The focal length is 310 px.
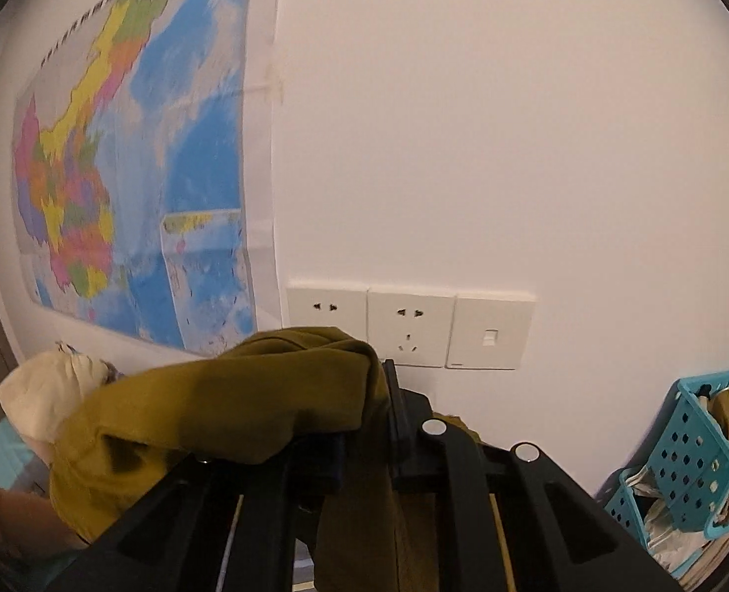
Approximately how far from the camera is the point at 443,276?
0.945 ft

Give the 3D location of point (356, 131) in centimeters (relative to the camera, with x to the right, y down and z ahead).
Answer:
(-0.7, -15.1, 25.2)

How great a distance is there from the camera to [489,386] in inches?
12.32

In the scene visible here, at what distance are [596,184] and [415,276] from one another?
8.54 inches

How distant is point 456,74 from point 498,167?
0.098 metres

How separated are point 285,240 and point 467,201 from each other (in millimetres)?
181

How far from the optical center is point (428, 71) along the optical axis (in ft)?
0.730

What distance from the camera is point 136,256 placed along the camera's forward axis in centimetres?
33.4

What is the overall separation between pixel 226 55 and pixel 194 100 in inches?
2.46

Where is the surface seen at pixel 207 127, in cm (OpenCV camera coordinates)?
(-16.9, -18.3, 26.4)

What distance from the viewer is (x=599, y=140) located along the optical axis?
0.211m

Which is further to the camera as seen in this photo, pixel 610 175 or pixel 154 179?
pixel 154 179

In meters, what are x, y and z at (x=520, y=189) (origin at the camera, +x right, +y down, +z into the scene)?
(0.145, -0.099, 0.247)

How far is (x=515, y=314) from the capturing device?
0.935 feet

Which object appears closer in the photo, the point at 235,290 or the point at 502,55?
the point at 502,55

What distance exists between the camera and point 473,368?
1.022 ft

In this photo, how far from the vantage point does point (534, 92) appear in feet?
0.687

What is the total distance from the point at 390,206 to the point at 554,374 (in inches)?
10.38

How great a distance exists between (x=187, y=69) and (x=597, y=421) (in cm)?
69.1

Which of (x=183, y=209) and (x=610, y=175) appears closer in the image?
(x=610, y=175)

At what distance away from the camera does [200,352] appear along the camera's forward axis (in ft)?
1.220
